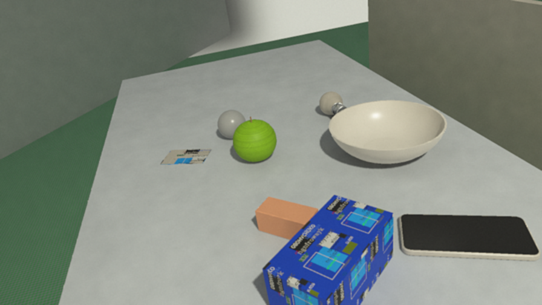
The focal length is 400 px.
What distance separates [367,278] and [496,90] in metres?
0.666

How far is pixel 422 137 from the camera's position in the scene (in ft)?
2.217

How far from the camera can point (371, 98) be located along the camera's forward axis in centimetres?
88.2

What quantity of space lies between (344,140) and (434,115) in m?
0.154

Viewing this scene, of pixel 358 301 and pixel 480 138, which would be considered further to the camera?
pixel 480 138

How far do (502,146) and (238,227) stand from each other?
67.6cm

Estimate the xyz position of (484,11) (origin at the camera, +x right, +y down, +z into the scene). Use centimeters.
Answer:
(45.9, -30.2, 86.2)

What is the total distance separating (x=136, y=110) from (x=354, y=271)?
79.5cm

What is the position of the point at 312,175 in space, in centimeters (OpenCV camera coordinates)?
(6.7, 3.7, 64.5)

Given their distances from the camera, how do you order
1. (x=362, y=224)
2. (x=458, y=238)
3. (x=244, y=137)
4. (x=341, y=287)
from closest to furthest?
(x=341, y=287) → (x=362, y=224) → (x=458, y=238) → (x=244, y=137)

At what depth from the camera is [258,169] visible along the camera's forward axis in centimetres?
68.7

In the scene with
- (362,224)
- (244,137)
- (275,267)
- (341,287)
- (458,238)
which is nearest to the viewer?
(341,287)

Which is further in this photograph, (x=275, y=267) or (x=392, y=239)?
(x=392, y=239)

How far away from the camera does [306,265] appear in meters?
0.390

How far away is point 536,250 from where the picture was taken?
43.9 cm

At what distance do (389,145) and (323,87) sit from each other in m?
0.336

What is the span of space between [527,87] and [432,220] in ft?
1.570

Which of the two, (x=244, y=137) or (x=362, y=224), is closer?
(x=362, y=224)

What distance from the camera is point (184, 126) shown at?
0.892 metres

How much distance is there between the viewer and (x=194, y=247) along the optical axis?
0.534 m

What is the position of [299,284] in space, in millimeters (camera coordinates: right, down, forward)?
(26, 122, 371)

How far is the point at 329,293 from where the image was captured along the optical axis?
357mm

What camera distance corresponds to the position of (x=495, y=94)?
88.8 cm
